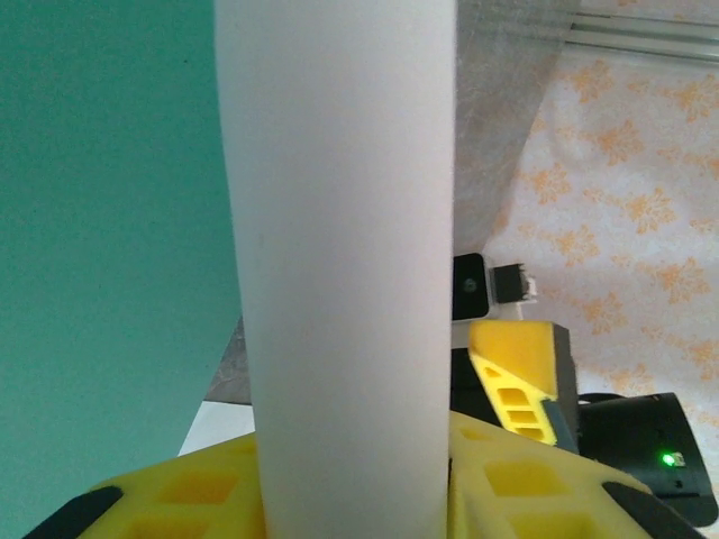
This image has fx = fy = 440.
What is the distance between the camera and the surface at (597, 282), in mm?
Depth: 558 millimeters.
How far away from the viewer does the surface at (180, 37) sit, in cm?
Maybe 12.7 centimeters.
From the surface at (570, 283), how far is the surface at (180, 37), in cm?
Roughly 56.2 centimeters.
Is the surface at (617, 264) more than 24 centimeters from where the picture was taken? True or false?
True.
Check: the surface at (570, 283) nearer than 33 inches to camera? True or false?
True.
